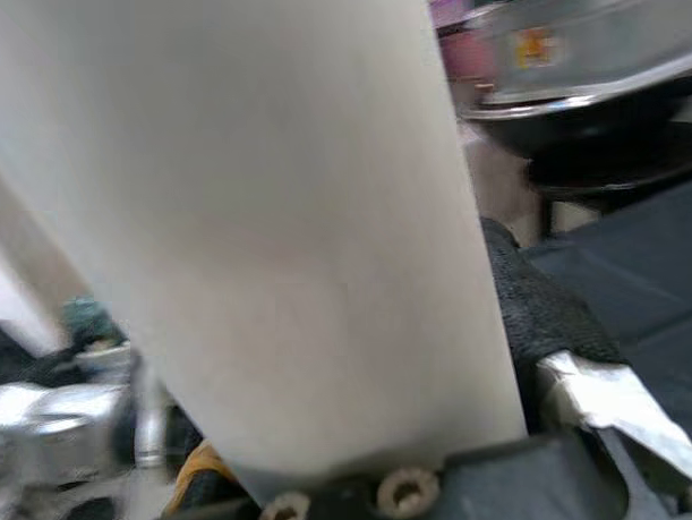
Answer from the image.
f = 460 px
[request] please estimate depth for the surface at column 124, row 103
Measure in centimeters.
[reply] 4.1
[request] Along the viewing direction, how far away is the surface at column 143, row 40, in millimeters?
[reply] 39
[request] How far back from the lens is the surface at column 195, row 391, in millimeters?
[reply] 61
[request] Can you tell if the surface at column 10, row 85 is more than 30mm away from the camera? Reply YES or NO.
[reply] YES.
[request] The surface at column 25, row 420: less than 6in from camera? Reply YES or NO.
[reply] NO.
